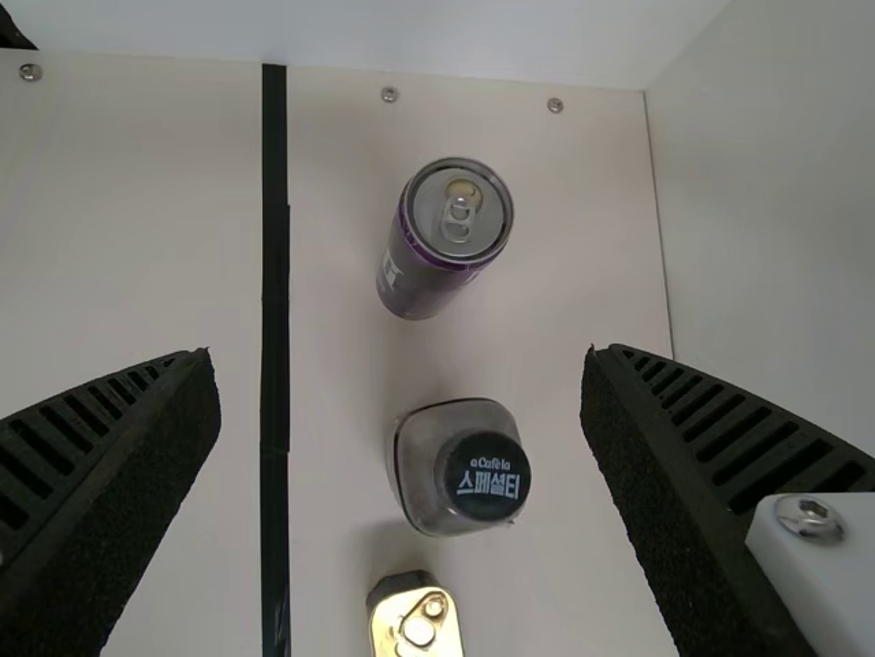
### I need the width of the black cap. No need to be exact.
~4 cm

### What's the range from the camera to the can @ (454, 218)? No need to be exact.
~26 cm

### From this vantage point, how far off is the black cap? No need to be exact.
~23 cm

